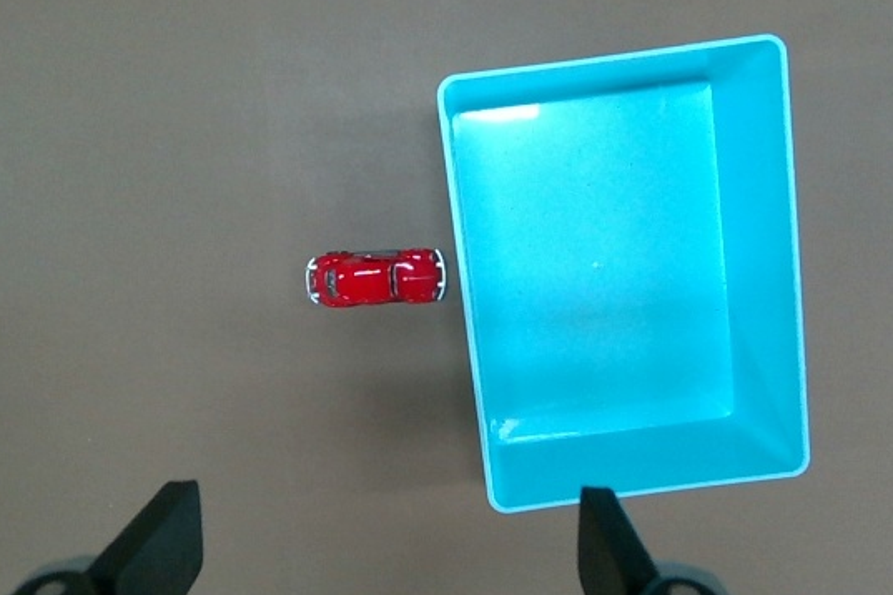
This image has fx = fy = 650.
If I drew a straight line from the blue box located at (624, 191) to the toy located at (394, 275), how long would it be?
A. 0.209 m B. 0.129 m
A
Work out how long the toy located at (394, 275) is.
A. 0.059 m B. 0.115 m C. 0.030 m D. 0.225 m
B
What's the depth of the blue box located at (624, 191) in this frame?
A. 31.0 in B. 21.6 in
B
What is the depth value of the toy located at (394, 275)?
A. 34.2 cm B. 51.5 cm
B
